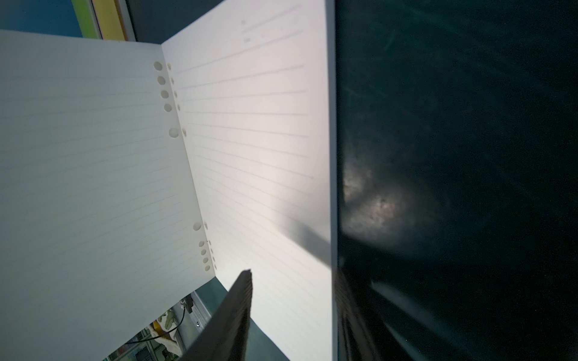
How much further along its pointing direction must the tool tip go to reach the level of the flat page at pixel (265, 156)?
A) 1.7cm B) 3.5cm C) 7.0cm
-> B
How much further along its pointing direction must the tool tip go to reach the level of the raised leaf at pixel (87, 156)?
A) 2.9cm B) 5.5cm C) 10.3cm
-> B
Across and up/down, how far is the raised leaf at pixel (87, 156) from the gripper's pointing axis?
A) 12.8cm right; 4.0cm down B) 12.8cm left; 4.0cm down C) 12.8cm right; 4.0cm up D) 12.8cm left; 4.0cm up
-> D
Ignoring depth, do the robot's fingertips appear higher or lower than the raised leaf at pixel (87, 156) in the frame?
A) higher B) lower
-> B
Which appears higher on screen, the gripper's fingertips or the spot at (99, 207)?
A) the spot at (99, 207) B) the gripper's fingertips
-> A
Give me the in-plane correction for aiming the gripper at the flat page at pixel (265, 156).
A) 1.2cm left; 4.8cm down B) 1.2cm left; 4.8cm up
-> B
